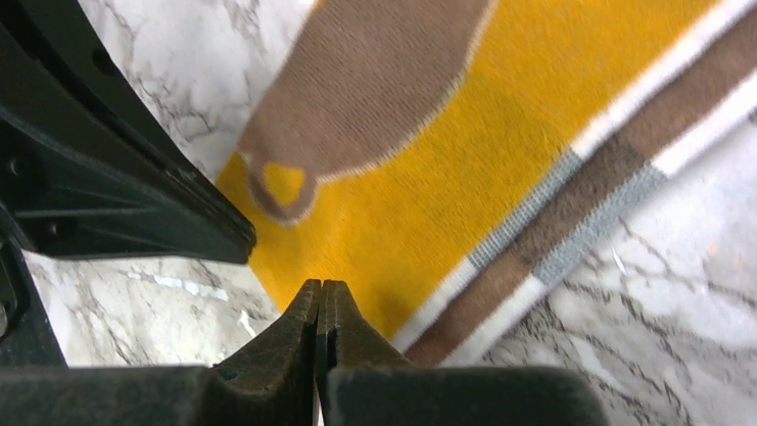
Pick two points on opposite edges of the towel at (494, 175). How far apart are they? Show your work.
Actual span ≈ 17.7 cm
Edges: (221, 175), (672, 175)
Apparent span = 672 - 221 = 451 px
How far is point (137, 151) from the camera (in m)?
0.14
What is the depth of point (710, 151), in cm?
12.5
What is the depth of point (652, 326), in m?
0.13
